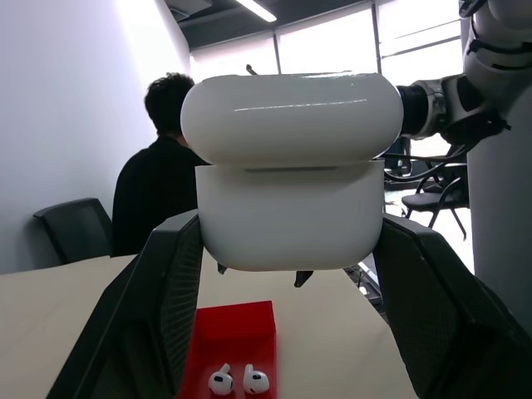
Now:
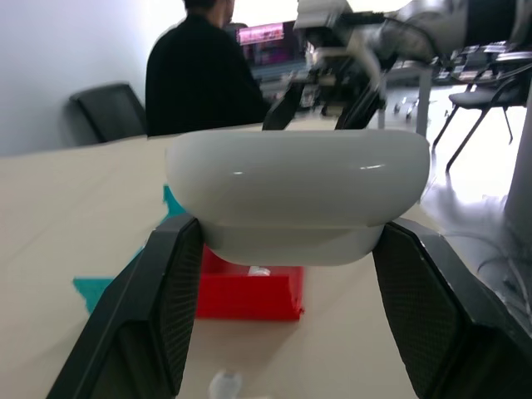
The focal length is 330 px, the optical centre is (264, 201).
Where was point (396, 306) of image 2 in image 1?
on the gripper
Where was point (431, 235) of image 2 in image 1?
on the gripper
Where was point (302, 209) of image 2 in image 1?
moved
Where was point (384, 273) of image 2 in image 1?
on the gripper
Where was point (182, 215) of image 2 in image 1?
on the gripper
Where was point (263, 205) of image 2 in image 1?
moved
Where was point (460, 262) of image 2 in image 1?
on the gripper
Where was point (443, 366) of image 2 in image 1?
on the gripper
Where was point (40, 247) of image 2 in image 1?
out of view
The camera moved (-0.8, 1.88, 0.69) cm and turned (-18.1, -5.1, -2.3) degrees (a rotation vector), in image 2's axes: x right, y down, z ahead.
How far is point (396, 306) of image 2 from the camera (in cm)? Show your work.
Match in image 1: it moves with the camera, so can't triangulate
Estimated depth ≈ 8.2 cm
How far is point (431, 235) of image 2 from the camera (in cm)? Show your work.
Match in image 1: it moves with the camera, so can't triangulate
Estimated depth ≈ 7.9 cm
